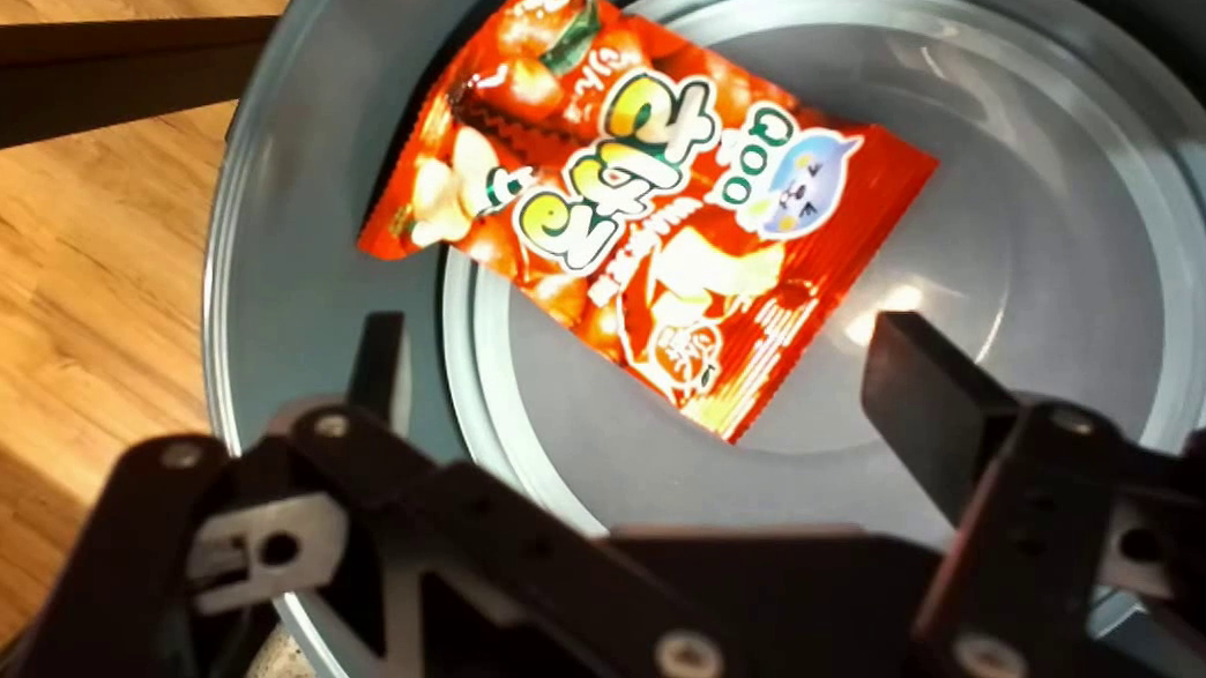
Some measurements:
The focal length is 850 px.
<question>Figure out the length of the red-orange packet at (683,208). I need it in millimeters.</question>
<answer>roughly 128 mm</answer>
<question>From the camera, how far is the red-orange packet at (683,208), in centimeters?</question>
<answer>roughly 23.3 cm</answer>
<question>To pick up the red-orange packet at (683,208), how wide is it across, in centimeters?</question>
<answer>roughly 8.8 cm</answer>
